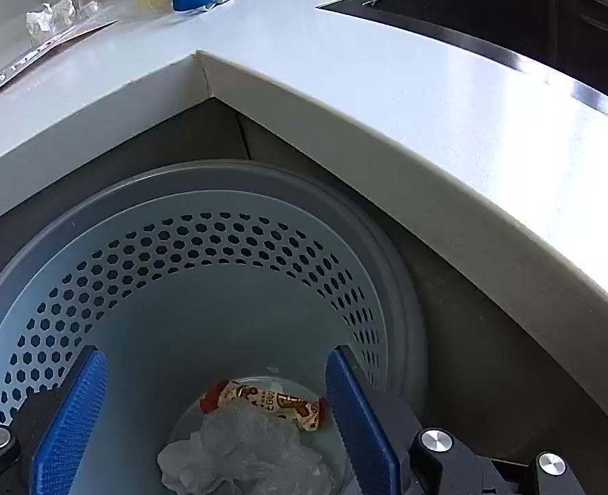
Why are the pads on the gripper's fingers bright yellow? The pads on the gripper's fingers are blue, not yellow.
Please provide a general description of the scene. The view looks down into a round grey bin with a band of holes near its rim, set beside a white counter. A red and gold wrapper and some crumpled, whitish translucent material lie at the bottom. Two blue gripper fingers extend into view from the lower edge.
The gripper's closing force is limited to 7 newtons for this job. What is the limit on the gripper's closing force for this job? The gripper's closing force is limited to 7 newtons.
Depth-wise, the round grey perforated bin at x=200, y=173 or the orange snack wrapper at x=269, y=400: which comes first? round grey perforated bin
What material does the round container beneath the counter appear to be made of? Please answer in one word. Plastic
